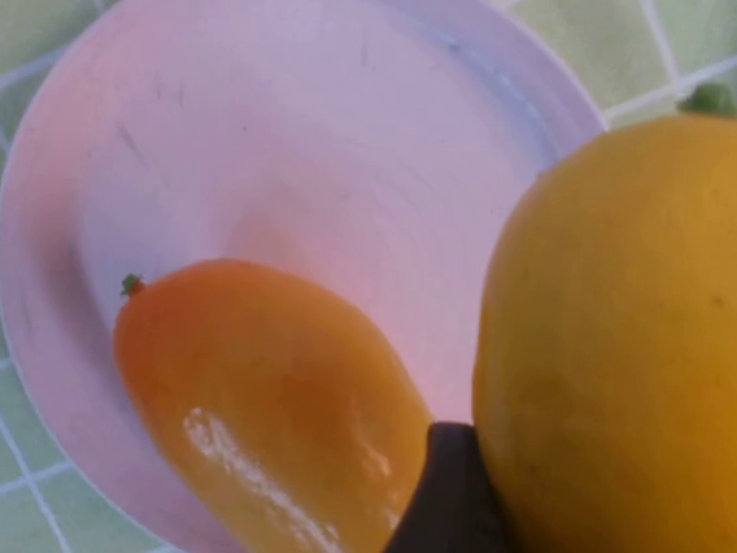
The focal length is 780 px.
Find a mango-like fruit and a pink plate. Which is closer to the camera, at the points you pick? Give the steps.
Mango-like fruit: pixel (279, 401), depth ≈ 19.8 cm
Pink plate: pixel (350, 143), depth ≈ 23.4 cm
Comparison: 19.8 < 23.4
Closer to the camera: mango-like fruit
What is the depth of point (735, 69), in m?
0.22
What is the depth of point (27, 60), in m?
0.24
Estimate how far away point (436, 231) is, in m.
0.24
